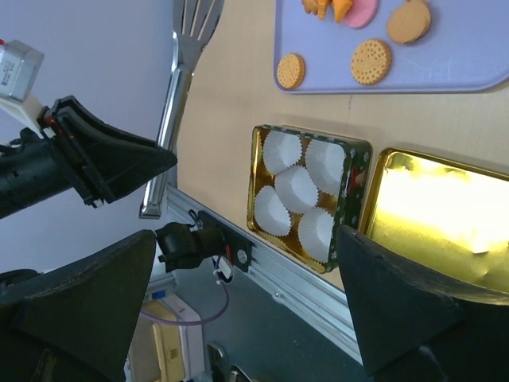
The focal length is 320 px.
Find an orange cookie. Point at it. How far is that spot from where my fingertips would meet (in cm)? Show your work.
Where the fingertips would meet: pixel (244, 234), depth ≈ 14.9 cm
Orange cookie: pixel (371, 55), depth ≈ 34.7 cm
Ahead = object depth - fingertip depth = 34.7 - 14.9 = 19.8 cm
Right of the fingertips ≈ 13.4 cm
Down from the fingertips ≈ -17.3 cm
Straight-line distance = sqrt(ahead^2 + right^2 + down^2) = sqrt(19.8^2 + 13.4^2 + (-17.3)^2) = 29.5 cm
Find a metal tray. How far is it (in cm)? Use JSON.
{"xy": [462, 55], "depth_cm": 28.9}
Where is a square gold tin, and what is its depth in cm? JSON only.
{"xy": [437, 211], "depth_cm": 32.8}
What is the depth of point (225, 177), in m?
0.644
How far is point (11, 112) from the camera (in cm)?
25.8
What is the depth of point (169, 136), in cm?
34.6
